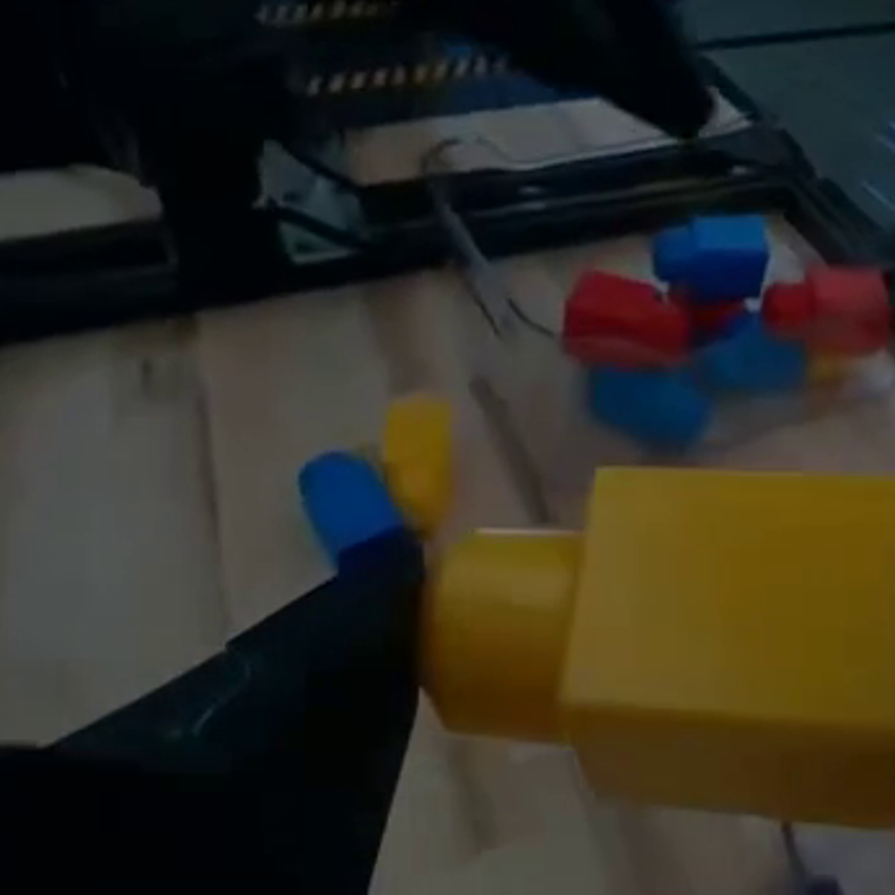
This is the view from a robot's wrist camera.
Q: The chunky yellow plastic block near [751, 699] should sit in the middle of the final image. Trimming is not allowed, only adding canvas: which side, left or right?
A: right
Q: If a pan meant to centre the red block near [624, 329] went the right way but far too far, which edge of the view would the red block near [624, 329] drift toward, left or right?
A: left
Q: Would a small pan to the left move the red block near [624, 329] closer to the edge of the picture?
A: yes
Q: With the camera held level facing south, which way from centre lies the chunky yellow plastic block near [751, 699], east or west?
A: west
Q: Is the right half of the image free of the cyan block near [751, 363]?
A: no
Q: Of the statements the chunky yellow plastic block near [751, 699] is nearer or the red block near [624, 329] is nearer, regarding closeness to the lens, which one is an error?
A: the red block is nearer
